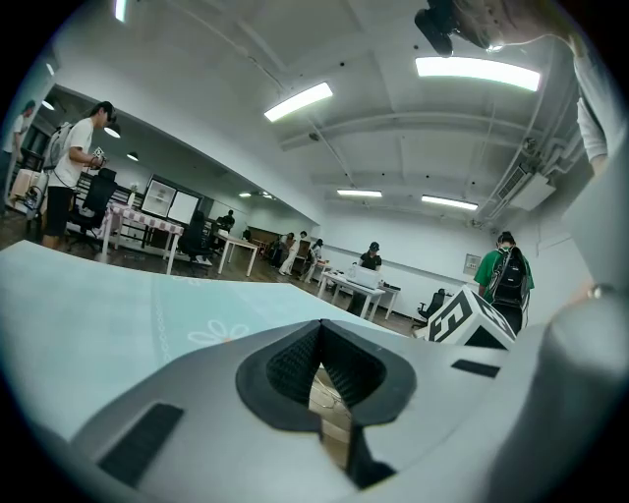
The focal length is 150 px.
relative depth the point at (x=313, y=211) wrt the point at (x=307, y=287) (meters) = 1.1
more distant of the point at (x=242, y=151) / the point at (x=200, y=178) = point at (x=200, y=178)
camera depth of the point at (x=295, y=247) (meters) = 4.7
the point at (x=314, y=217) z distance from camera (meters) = 5.1
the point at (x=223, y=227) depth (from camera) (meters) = 3.4
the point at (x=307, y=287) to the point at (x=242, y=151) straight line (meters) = 3.6
